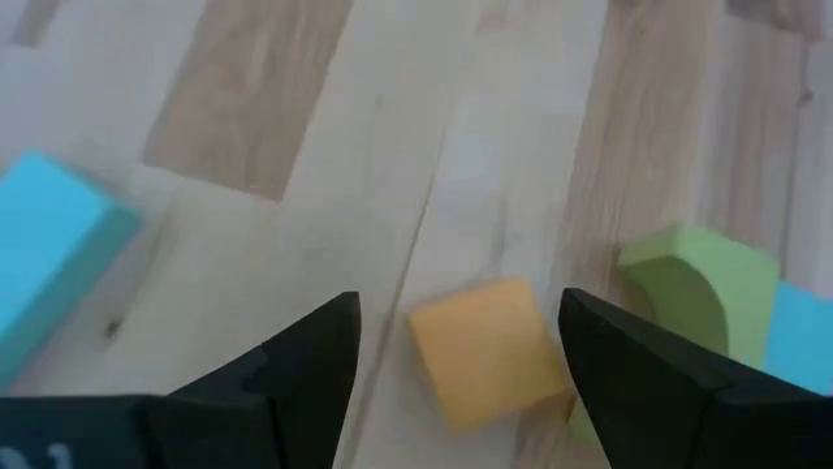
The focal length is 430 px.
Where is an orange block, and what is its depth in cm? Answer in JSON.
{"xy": [488, 352], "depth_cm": 11.9}
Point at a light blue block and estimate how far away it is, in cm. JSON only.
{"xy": [801, 331], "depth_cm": 12.0}
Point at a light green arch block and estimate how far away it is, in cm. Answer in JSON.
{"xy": [698, 293], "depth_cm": 11.1}
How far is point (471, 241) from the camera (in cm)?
13.4
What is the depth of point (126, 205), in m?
0.128
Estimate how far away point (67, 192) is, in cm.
11.3
